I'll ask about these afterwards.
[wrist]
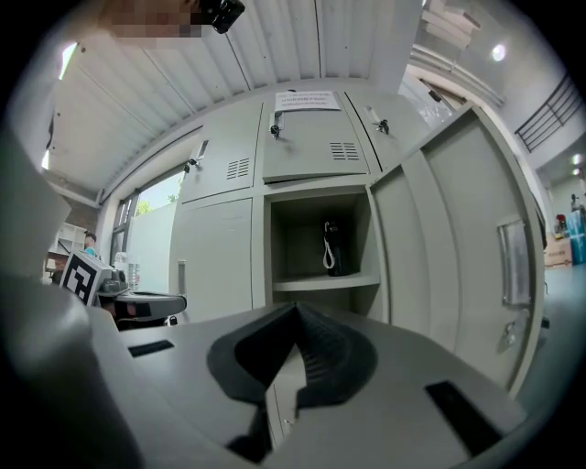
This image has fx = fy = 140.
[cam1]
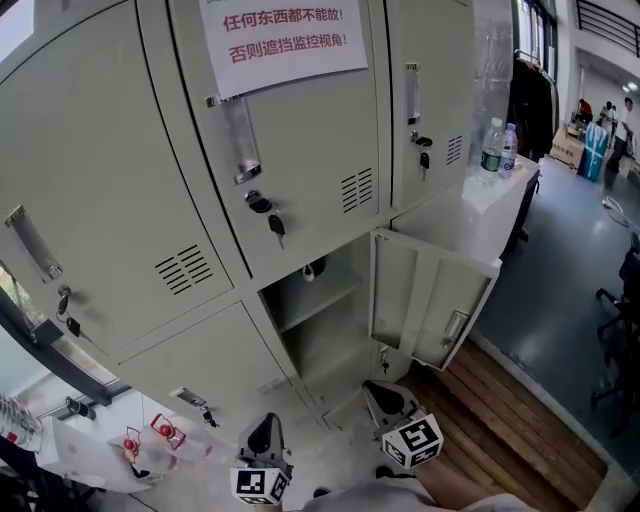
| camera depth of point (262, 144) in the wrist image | 0.363 meters. |
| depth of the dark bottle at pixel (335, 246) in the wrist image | 0.399 meters. |
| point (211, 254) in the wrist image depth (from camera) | 0.310 meters. |
